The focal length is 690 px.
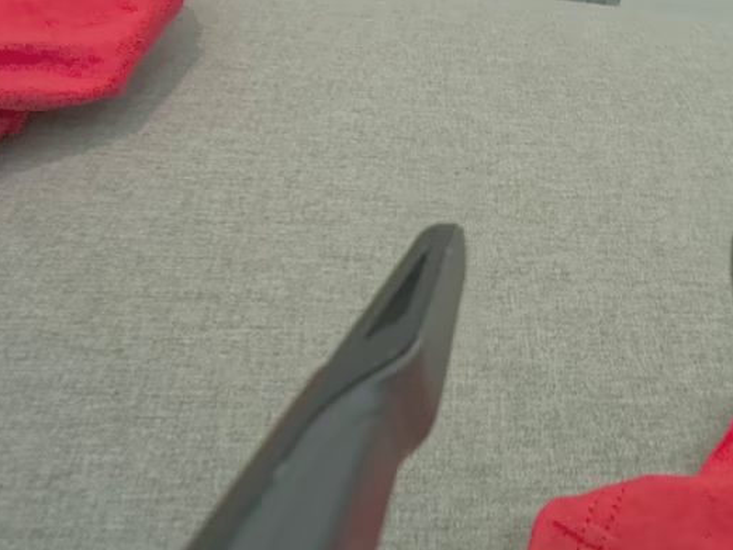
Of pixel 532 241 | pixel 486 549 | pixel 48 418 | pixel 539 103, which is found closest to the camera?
pixel 486 549

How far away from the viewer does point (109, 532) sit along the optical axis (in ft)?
0.61

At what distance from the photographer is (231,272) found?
23.5 centimetres

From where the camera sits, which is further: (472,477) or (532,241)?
(532,241)

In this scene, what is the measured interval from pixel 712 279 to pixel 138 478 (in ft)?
0.59

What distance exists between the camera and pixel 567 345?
8.22 inches

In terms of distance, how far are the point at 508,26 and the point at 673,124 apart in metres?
0.12

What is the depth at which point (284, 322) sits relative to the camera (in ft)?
0.73

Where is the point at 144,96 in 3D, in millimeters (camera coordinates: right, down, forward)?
(-86, -73, 306)

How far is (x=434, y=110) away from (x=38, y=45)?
0.14 meters

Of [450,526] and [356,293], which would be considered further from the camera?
[356,293]

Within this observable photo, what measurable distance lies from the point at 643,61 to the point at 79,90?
25.6cm

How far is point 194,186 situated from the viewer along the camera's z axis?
10.41 inches

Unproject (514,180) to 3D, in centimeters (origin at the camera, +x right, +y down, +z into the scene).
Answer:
(5.6, -3.6, 26.2)

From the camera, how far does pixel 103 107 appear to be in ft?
0.98

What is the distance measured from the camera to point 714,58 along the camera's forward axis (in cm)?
34.8

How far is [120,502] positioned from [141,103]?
16.9 cm

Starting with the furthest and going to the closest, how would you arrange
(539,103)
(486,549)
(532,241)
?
(539,103) > (532,241) > (486,549)

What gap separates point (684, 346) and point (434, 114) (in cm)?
14.8

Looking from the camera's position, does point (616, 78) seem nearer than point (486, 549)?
No

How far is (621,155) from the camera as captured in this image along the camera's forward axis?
0.27 m

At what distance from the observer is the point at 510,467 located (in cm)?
18.6

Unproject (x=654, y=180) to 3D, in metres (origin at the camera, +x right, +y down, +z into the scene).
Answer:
(0.115, -0.038, 0.261)
